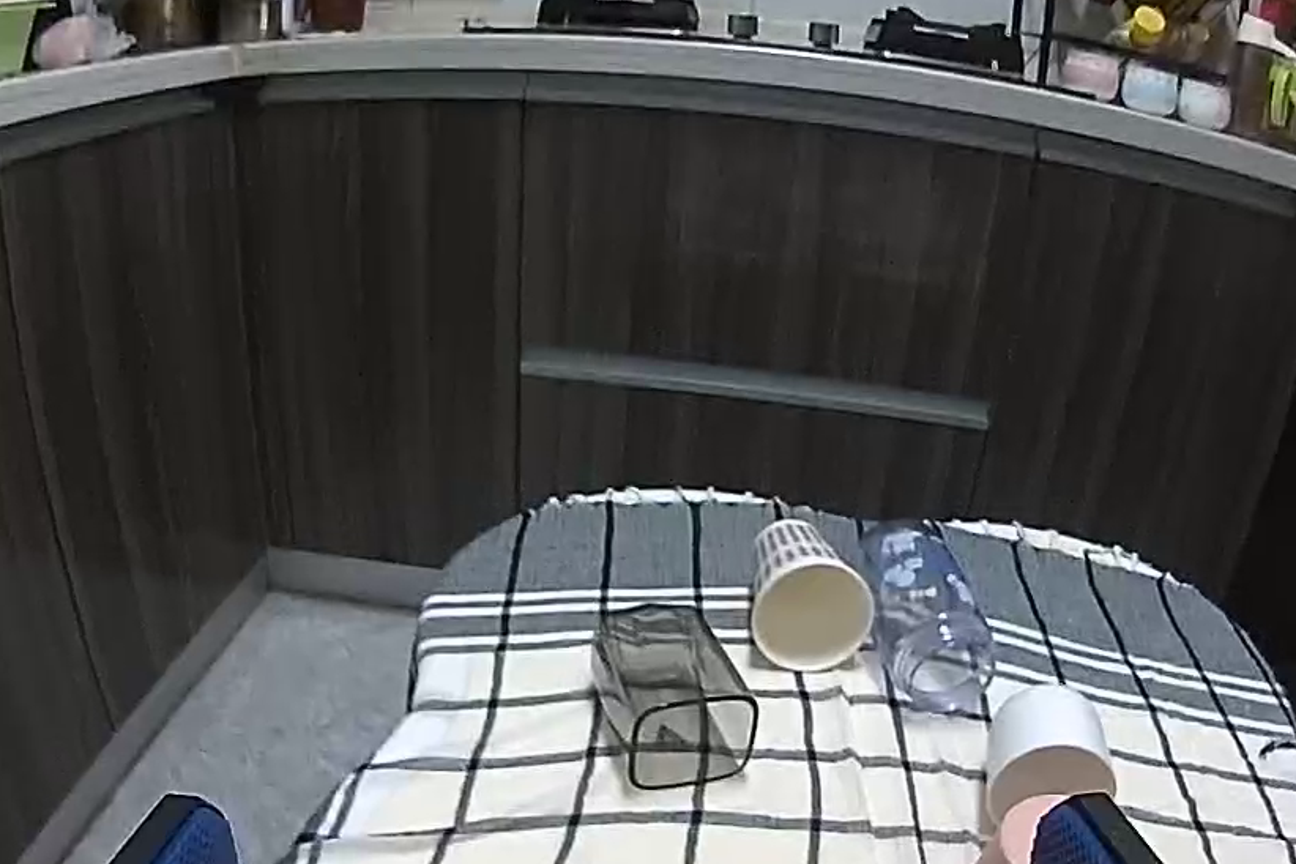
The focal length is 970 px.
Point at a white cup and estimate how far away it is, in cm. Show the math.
Location: (806, 599)
Edges: (752, 595), (871, 595)
Apparent size = 871 − 752 = 119 px
Actual size ≈ 7.2 cm
Depth = focal length × actual size / apparent size = 970 × 7.2 / 119 = 58.7 cm
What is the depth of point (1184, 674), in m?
0.59
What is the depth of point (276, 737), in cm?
118.0
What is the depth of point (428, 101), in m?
1.05
